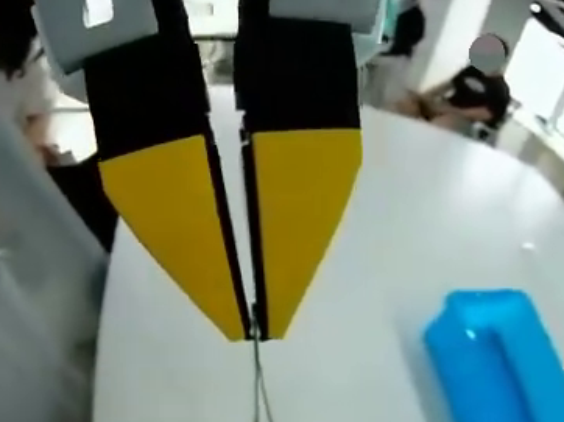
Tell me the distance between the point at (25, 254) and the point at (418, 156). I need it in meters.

Straight line: 0.60 meters.

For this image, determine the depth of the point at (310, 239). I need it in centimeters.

About 7 centimeters from the camera.

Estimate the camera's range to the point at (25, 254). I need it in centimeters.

Its depth is about 17 centimeters.

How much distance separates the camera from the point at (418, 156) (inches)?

I'd estimate 23 inches.

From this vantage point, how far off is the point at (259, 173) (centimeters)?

About 6 centimeters from the camera.

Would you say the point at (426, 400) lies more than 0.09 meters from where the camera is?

yes

